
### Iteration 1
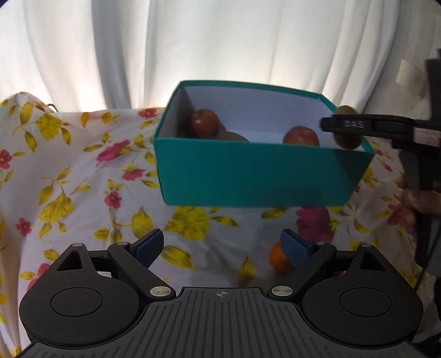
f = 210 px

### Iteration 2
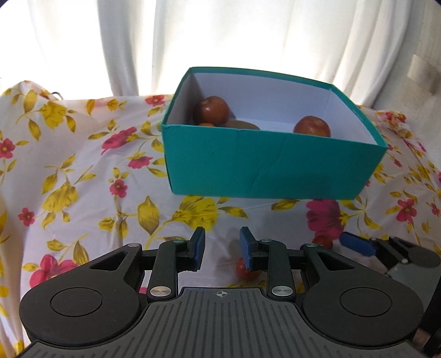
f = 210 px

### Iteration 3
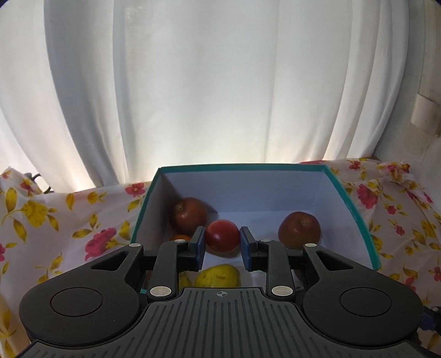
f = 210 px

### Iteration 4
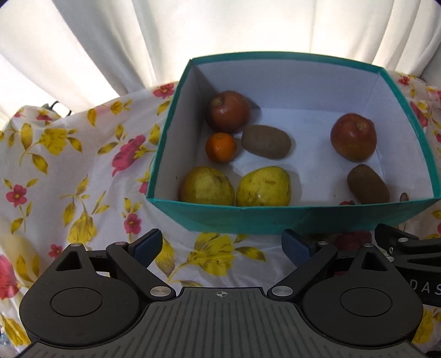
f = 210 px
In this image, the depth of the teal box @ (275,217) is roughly 16.2 cm.
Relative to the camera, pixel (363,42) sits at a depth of 28.4 cm.
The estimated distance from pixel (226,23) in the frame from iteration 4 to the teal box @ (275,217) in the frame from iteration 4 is 32.1 cm.
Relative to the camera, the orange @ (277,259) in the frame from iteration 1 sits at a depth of 20.7 cm.
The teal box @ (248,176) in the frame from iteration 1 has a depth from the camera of 24.1 cm.
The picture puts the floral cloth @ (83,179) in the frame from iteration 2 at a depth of 27.7 cm.
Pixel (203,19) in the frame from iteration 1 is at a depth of 33.4 cm.
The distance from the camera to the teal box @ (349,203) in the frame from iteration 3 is 25.4 cm.
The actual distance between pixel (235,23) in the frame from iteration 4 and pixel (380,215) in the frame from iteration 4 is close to 35.2 cm.
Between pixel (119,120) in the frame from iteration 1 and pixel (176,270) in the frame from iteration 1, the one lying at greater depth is pixel (119,120) in the frame from iteration 1.
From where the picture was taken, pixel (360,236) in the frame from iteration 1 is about 25.5 cm away.
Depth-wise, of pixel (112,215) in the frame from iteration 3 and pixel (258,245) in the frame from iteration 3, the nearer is pixel (258,245) in the frame from iteration 3.
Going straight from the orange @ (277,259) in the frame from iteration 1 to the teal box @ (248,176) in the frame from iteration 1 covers 10.0 cm.
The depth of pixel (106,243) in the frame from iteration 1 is 22.6 cm.
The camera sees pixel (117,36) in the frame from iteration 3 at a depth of 23.7 cm.
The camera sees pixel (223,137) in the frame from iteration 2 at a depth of 20.1 cm.
